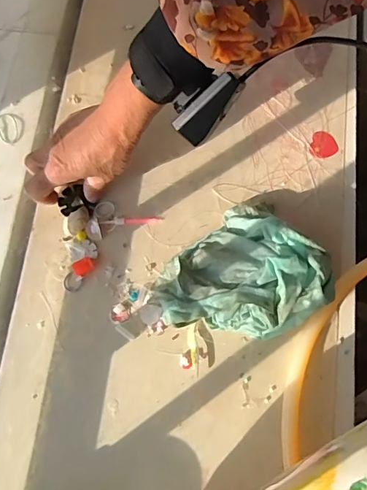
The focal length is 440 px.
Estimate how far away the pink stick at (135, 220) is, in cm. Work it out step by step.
Opposite edges: (102, 221), (162, 220)
Real size ≈ 6.5 cm
Size in pixels = √((162 - 102)² + (221 - 220)²) = 60 px
Distance from the camera = focal length · real size / size in pixels = 440 · 6.5 / 60 = 47.7 cm
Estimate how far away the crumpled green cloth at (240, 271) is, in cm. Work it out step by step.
Opposite edges: (152, 285), (333, 284)
Real size ≈ 17.7 cm
Size in pixels = √((333 - 152)² + (285 - 284)²) = 181 px
Distance from the camera = focal length · real size / size in pixels = 440 · 17.7 / 181 = 43.0 cm
